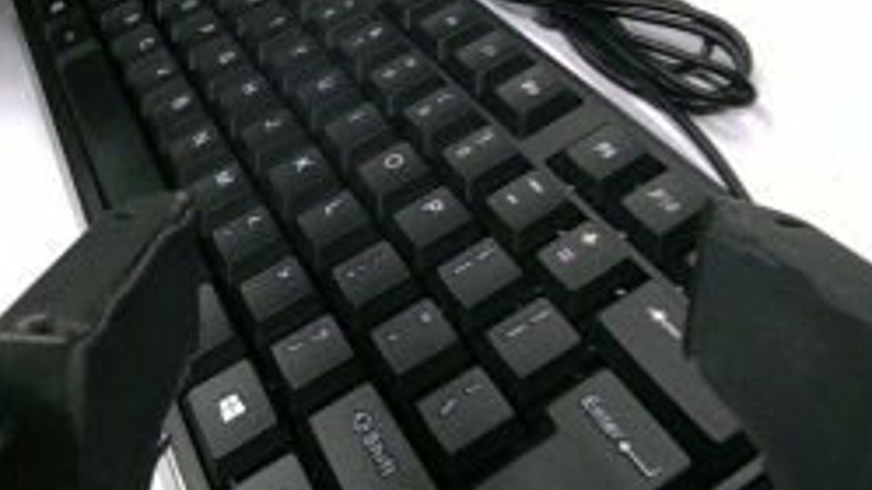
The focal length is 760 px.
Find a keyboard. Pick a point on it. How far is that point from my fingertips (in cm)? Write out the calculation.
Where the fingertips would meet: pixel (427, 226), depth ≈ 11.2 cm
Keyboard: pixel (457, 435), depth ≈ 13.8 cm
Ahead = object depth - fingertip depth = 13.8 - 11.2 = 2.6 cm
Right of the fingertips ≈ 0.8 cm
Down from the fingertips ≈ 4.0 cm
Total distance = √(ahead² + right² + down²) = √(2.6² + 0.8² + 4.0²) = 4.8 cm
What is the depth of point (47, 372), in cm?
6.3
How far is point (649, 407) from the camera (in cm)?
13.7
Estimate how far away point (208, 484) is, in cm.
14.8
